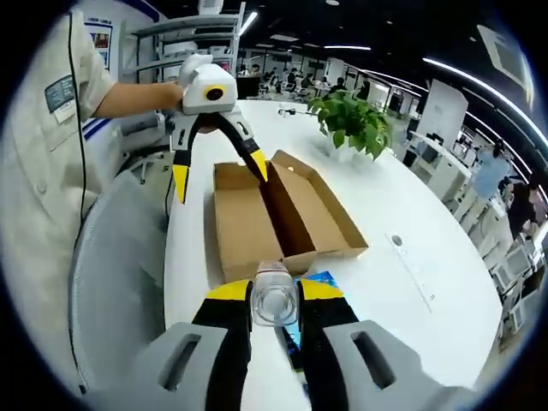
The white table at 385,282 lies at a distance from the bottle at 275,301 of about 38.2 cm.
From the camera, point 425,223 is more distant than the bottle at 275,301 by 42.4 cm.
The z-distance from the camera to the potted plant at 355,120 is 57.5 cm.
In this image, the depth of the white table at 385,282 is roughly 33.4 cm.
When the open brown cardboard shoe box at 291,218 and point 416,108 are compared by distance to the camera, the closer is the open brown cardboard shoe box at 291,218.
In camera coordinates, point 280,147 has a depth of 75.8 cm.
